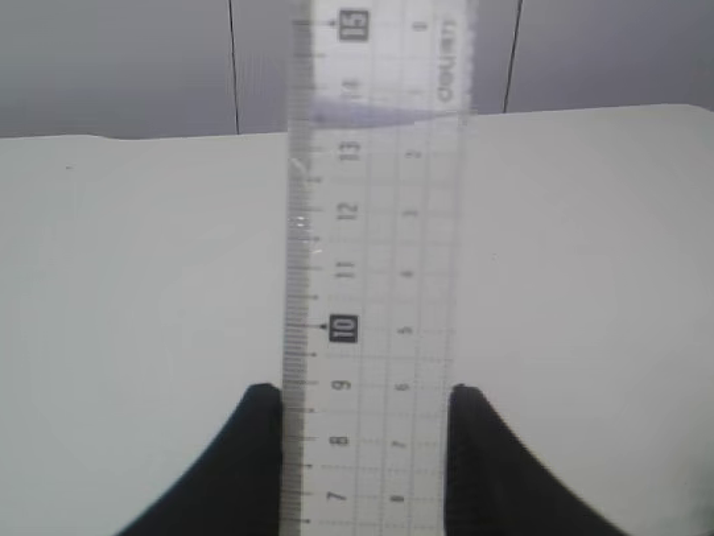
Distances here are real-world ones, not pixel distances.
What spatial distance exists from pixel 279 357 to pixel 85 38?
1.813 feet

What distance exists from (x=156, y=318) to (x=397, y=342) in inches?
13.53

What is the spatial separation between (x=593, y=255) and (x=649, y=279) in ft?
0.151

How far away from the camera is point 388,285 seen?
11.0 centimetres

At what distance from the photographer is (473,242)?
534 mm

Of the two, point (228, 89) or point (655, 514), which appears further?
point (228, 89)

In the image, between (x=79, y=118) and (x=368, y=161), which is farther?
(x=79, y=118)

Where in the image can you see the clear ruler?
(370,287)

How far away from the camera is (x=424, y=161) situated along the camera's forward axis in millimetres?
107

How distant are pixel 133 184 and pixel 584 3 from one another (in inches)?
26.13

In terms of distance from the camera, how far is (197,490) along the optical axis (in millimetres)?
83

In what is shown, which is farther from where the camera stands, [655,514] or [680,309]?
[680,309]

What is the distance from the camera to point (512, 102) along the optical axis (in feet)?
3.127

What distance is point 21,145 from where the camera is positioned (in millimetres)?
679

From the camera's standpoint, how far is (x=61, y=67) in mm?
765

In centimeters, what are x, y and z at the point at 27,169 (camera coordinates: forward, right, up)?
(62.5, -31.7, 9.4)

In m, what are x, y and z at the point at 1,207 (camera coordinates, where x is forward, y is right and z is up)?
(0.554, -0.302, 0.051)

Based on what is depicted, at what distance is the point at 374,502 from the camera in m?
0.118
